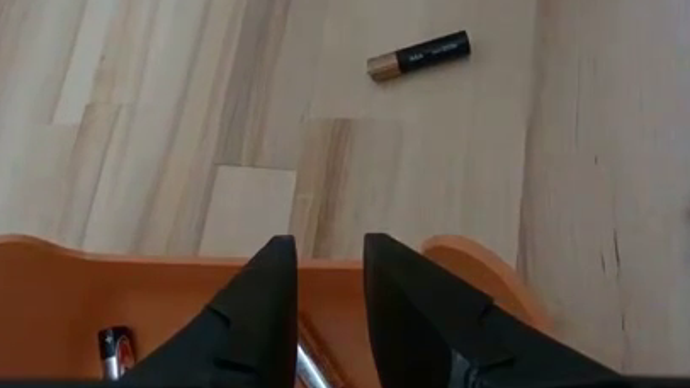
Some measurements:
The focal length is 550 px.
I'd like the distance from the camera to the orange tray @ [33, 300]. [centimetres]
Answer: 20.8 centimetres.
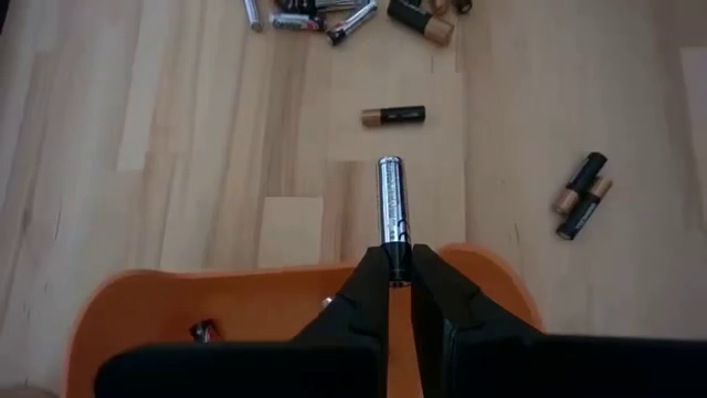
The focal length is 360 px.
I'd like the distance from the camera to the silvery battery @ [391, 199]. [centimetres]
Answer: 11.5 centimetres.
